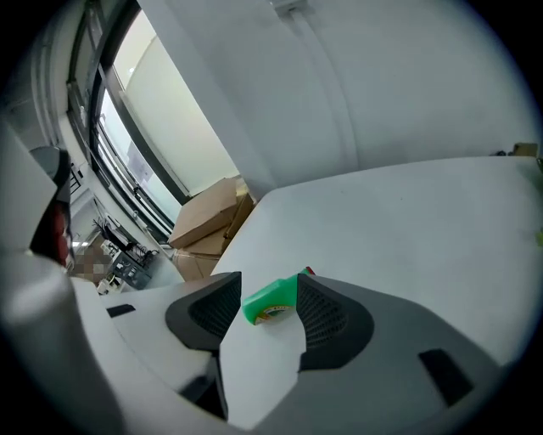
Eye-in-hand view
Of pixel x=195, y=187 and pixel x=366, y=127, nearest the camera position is pixel x=366, y=127.
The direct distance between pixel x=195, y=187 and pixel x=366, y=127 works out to 122 centimeters.
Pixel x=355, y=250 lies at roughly 16 centimeters from the camera.
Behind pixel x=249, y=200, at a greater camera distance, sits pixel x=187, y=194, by 65 centimeters.
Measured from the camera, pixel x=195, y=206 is 43 centimeters away.
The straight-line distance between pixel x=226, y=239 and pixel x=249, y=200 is 19 centimeters.
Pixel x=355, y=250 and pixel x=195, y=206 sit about 48 centimeters from each other.
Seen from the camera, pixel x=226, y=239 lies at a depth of 34 centimeters.
